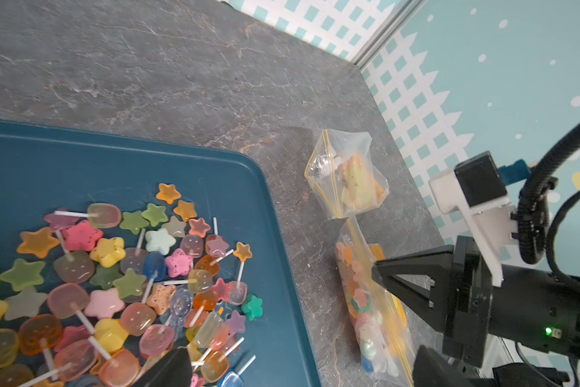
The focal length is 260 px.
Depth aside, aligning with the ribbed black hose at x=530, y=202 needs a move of 158 mm right and 18 mm up.
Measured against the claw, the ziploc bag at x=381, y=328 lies right.
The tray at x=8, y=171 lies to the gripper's left.
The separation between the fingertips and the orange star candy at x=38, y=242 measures 213 mm.
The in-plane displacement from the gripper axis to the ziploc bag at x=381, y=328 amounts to 93 mm right and 149 mm down.
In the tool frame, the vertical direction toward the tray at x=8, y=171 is up.
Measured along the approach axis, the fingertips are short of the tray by 127 mm.
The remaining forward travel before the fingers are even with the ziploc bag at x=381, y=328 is 146 mm.
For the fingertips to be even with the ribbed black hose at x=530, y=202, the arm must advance 98 mm.
